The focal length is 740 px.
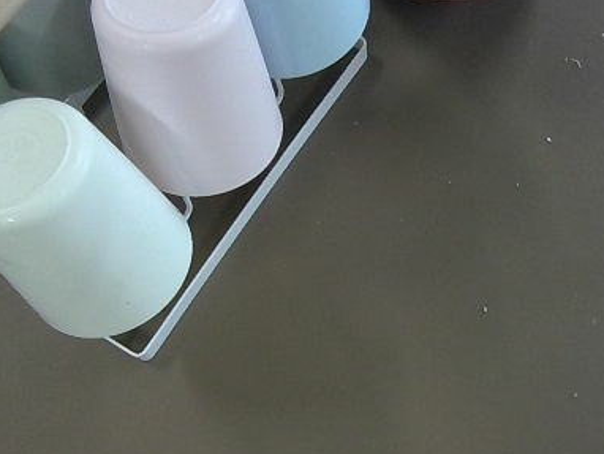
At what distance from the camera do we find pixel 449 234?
41.3 centimetres

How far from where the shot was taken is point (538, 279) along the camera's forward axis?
0.40m

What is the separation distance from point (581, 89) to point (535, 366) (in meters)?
0.17

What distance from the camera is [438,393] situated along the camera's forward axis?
384 mm

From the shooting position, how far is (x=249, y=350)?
404 millimetres

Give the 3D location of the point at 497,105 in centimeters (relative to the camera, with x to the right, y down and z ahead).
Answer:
(11.7, -7.3, 43.8)

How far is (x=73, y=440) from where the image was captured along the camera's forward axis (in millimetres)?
397

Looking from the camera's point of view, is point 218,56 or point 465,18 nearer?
point 218,56

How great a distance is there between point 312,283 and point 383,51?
15.4 cm

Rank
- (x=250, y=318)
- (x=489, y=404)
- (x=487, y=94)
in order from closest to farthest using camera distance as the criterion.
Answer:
(x=489, y=404) → (x=250, y=318) → (x=487, y=94)

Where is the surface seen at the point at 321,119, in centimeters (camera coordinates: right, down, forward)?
(1.2, -6.4, 44.6)

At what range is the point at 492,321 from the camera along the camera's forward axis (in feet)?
1.29

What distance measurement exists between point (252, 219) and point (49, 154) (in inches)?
6.57

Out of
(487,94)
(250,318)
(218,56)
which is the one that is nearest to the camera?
(218,56)

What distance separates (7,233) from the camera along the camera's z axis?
0.889 ft

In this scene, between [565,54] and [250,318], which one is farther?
[565,54]

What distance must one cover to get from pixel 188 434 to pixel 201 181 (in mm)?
142

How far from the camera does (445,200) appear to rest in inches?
16.57

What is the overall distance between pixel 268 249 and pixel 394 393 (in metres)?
0.11

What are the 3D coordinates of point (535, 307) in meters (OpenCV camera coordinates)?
(0.128, 0.044, 0.394)

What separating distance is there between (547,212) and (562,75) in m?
0.09

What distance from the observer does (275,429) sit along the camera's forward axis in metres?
0.39

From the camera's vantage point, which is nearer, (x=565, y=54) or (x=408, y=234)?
(x=408, y=234)
